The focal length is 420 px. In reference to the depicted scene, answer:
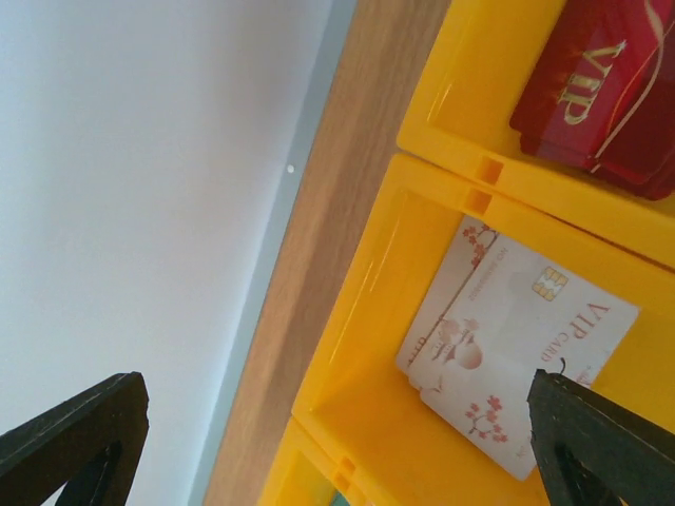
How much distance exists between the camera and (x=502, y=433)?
0.170 m

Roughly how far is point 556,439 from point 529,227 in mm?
57

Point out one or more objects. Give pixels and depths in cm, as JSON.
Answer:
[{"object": "whitish card", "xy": [517, 364], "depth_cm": 16.6}, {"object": "dark red VIP card", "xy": [601, 90], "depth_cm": 14.6}]

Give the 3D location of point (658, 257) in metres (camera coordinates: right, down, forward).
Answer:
(0.077, 0.002, 0.097)

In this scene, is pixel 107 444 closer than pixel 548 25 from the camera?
Yes

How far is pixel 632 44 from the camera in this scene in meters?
0.140

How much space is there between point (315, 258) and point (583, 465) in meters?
0.219

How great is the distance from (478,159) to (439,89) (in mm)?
27

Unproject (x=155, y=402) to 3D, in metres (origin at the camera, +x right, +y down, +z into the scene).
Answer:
(-0.144, 0.123, 0.331)

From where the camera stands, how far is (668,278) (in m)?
0.097

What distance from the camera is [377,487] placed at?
5.91 inches

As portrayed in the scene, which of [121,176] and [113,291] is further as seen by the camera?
[113,291]

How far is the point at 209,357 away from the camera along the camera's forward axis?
1.152 feet

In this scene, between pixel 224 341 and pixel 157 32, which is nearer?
pixel 157 32

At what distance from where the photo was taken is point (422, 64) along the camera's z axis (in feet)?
0.725

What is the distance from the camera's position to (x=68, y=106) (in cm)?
20.0

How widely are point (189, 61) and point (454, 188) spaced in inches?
6.93

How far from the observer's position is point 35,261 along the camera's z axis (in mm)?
221
